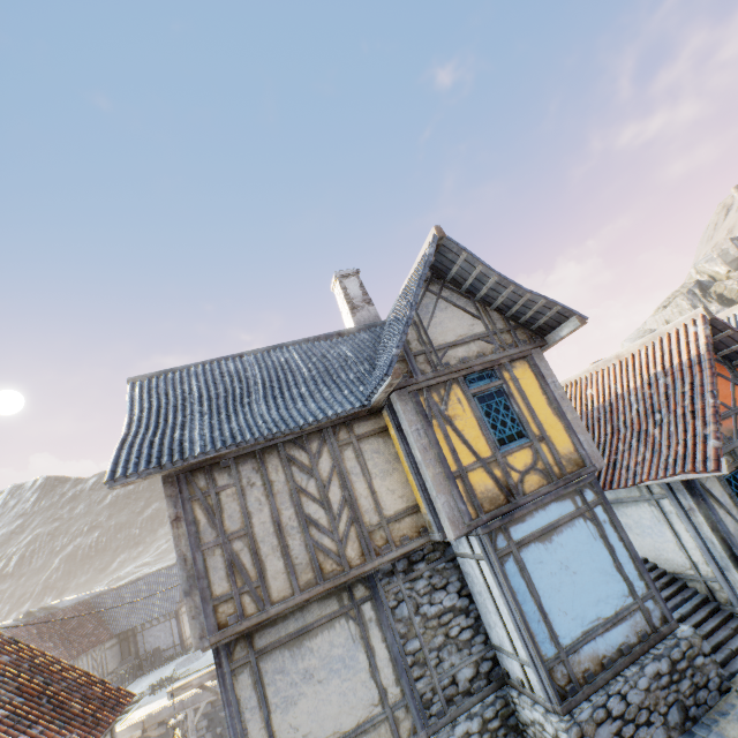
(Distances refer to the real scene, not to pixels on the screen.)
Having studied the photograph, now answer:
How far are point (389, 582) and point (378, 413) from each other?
3.49 meters

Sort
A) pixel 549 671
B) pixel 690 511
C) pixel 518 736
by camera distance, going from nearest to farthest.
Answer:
pixel 549 671, pixel 518 736, pixel 690 511

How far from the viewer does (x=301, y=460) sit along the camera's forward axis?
759 cm

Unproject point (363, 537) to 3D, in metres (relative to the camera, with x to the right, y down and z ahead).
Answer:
(-0.10, 3.31, 7.24)

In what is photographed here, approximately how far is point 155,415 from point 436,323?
6.56 m

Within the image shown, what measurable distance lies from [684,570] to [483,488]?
5550mm

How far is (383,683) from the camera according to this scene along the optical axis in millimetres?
6891

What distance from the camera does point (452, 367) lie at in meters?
8.15

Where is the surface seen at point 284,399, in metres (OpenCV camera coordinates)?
(-1.95, 0.70, 8.48)

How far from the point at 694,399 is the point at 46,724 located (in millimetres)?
14371

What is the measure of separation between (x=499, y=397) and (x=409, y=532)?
3.48 meters

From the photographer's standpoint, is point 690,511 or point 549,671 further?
point 690,511

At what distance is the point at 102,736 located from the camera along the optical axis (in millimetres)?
7340

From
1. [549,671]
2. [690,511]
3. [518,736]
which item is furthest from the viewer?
[690,511]

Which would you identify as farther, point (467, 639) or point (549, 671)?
point (467, 639)

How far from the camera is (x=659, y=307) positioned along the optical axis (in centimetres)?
4712

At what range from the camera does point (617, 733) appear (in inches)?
228

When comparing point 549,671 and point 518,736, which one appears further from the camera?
point 518,736

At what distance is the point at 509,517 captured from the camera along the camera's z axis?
23.1ft

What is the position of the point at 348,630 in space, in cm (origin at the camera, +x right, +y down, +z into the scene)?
(-39, 502, 710)

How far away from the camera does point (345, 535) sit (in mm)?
7176

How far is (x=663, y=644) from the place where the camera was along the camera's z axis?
667cm

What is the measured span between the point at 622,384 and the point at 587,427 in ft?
5.15
